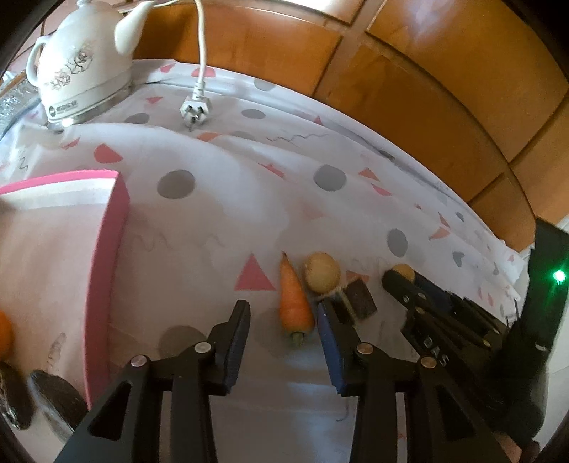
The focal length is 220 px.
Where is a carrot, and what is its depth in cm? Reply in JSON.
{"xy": [295, 312], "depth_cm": 12.1}
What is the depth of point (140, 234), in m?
0.121
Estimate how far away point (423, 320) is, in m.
0.097
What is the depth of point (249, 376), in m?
0.106
